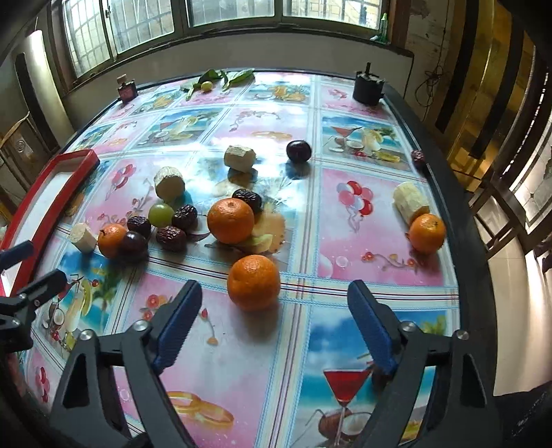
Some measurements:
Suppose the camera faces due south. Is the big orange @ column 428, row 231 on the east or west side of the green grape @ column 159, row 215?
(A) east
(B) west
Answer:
(B) west
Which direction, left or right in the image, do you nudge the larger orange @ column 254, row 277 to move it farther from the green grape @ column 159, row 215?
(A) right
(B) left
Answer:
(A) right
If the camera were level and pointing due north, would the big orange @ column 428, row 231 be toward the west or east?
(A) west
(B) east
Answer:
(B) east
